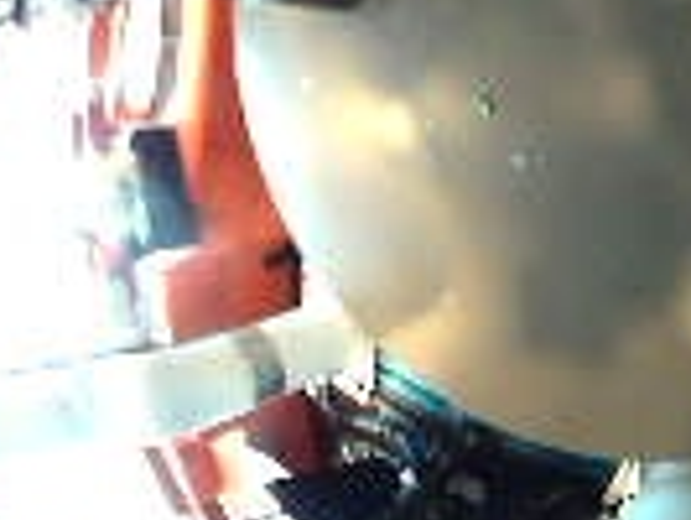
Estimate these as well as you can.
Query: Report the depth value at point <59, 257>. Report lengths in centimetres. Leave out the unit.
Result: 382.2
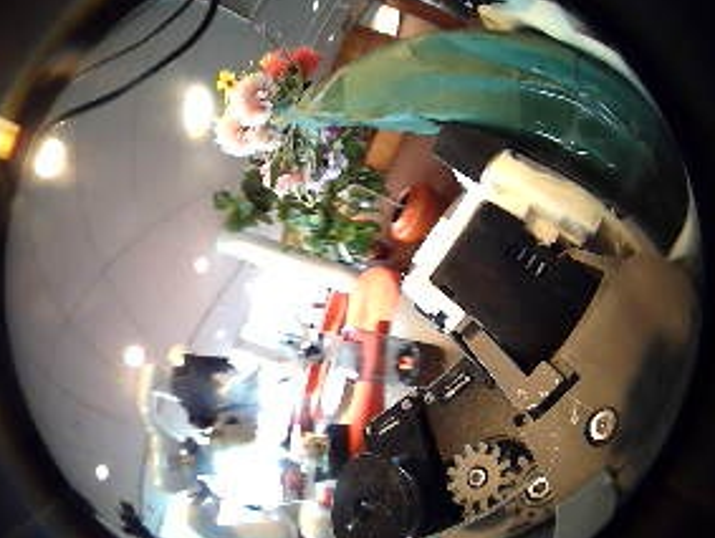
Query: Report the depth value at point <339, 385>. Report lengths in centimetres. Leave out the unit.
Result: 186.3
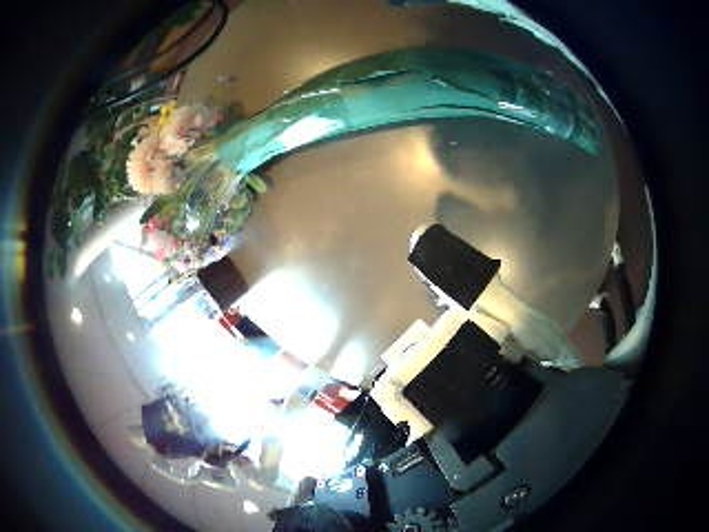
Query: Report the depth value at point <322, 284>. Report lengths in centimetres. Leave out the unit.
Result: 20.6
